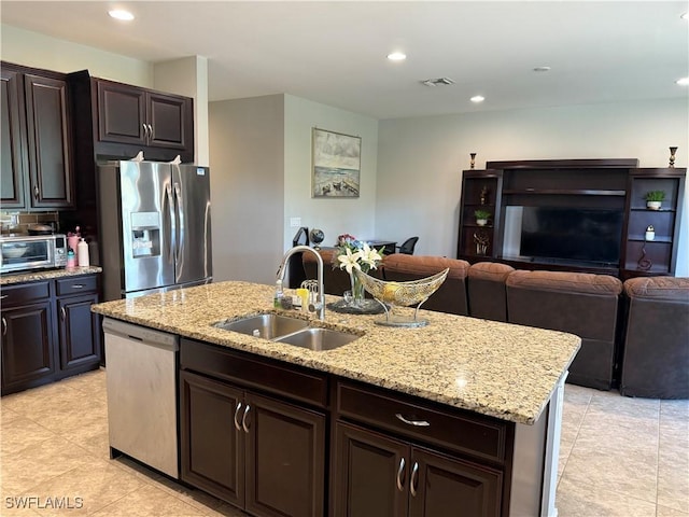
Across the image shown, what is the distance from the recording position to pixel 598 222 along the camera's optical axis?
649 cm

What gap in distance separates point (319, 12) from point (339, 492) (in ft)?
9.78

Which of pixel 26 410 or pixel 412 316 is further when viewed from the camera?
pixel 26 410

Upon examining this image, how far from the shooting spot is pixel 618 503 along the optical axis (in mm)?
2479

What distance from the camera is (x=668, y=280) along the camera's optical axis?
354cm

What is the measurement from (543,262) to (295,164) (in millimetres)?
3632

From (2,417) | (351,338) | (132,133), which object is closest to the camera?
(351,338)

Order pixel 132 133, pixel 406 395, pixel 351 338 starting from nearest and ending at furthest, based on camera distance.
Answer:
pixel 406 395 → pixel 351 338 → pixel 132 133

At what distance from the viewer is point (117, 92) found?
3.97m

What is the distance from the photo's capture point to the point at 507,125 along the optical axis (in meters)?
7.09

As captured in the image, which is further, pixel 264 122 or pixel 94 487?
pixel 264 122

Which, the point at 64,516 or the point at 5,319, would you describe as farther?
the point at 5,319

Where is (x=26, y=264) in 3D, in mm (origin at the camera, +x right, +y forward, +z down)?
(-2417, 3697, 45)

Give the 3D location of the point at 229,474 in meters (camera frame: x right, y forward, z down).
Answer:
(-0.52, 2.22, 0.98)

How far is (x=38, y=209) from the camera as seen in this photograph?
388 cm

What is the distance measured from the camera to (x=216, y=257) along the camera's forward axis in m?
6.94

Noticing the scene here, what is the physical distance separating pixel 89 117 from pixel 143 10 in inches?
38.8

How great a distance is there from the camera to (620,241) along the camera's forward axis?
631 centimetres

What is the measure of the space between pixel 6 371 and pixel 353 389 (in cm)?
308

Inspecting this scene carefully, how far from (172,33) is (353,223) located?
171 inches

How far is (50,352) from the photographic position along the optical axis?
12.4 feet

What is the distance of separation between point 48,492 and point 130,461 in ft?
1.34

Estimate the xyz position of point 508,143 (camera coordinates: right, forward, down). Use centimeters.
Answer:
(240, 710, -167)
